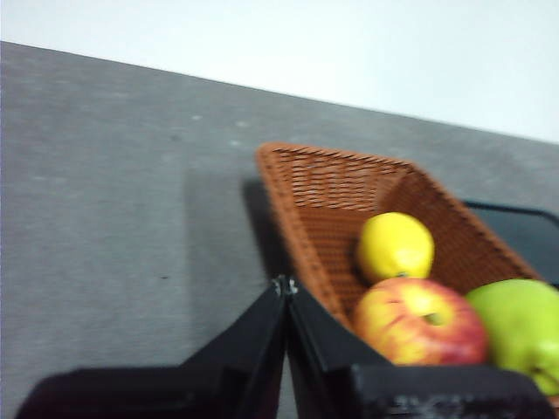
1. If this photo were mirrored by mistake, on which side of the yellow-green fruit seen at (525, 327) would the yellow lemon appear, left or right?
right
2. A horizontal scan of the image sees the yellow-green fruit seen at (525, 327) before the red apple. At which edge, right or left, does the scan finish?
left
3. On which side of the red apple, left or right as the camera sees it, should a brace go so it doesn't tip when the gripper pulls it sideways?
left
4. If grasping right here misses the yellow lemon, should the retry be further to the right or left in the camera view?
right
